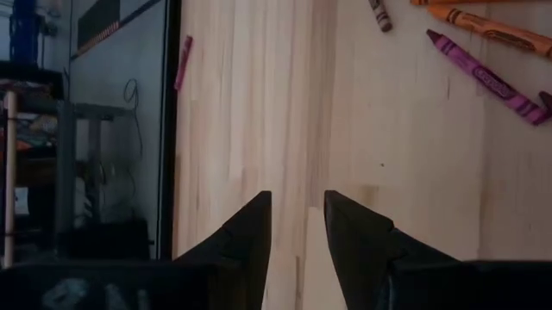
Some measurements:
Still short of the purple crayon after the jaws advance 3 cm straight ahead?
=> yes
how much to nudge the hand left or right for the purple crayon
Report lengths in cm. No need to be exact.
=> right by 14
